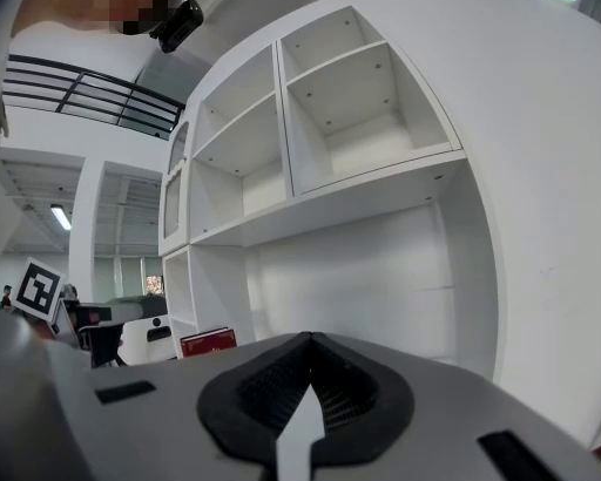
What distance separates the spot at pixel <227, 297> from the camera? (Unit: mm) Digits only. 581
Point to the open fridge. open fridge not visible
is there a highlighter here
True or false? false
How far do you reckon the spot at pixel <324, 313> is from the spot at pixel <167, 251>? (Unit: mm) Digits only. 629
